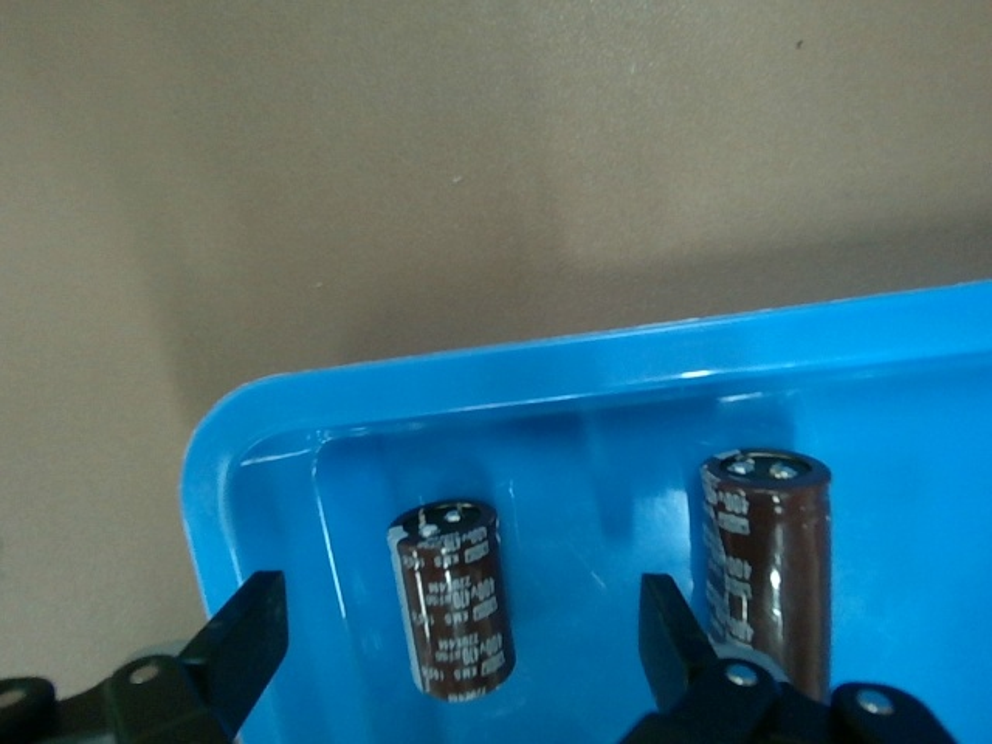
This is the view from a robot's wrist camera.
Operator: What translation, in m, carries the fingertip point onto the dark brown cylindrical electrolytic capacitor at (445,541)? Express it along the camera axes: x right, y down, z forward.
Robot: (-0.004, -0.021, -0.012)
